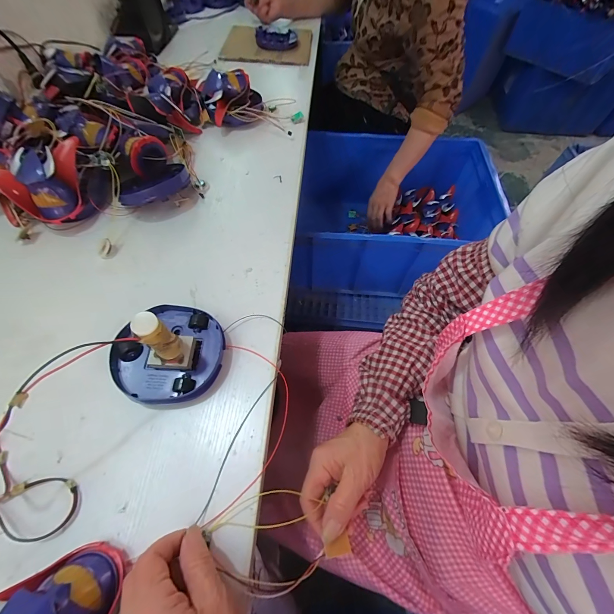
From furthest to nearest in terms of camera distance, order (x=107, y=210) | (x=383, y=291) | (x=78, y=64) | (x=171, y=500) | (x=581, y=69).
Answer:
(x=581, y=69), (x=383, y=291), (x=78, y=64), (x=107, y=210), (x=171, y=500)

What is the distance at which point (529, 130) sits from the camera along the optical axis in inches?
65.72

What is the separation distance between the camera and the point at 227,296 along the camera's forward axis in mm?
369

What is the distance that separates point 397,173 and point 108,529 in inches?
33.71

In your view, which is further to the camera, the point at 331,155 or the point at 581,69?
the point at 581,69

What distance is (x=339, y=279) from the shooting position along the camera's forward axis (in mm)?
758

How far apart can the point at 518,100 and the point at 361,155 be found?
1.523m

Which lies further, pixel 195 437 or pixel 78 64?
pixel 78 64

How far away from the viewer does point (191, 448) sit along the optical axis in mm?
282

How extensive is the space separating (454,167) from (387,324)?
2.307 feet

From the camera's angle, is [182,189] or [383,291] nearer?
[182,189]

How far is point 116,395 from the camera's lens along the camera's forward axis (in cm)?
30.0

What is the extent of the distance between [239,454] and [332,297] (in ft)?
1.842

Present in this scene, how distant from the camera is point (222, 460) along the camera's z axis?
0.278 metres

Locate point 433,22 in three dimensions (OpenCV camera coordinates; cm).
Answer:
(25.8, -57.9, 57.9)

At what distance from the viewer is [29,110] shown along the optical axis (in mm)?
463

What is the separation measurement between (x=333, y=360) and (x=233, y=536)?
30.1cm

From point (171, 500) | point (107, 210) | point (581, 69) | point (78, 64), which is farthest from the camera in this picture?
point (581, 69)

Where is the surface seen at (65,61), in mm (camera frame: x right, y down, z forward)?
(-433, -442, 515)

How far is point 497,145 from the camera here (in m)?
1.699

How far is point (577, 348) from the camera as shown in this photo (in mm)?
173

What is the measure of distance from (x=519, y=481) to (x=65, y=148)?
2.047 feet

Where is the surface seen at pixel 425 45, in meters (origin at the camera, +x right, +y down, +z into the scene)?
(0.256, -0.564, 0.614)
